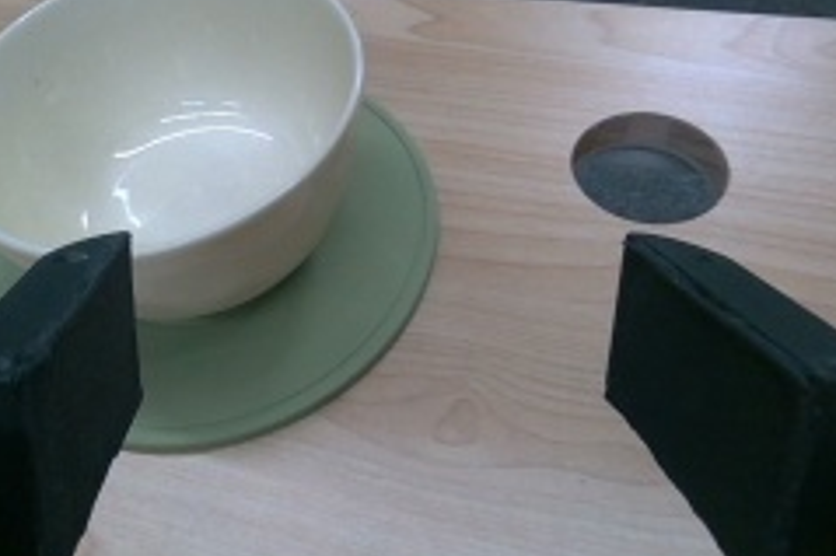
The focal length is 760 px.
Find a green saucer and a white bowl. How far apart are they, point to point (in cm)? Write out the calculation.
Green saucer: at (246, 368), depth ≈ 22.8 cm
White bowl: at (159, 103), depth ≈ 26.9 cm
Gap across the image ≈ 9.3 cm
Depth gap = 26.9 - 22.8 = 4.1 cm
Straight-line distance = √(gap across the image² + depth gap²) = √(9.3² + 4.1²) = 10.2 cm
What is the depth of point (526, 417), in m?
0.21
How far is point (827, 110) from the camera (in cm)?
25.8
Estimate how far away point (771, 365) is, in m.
0.07
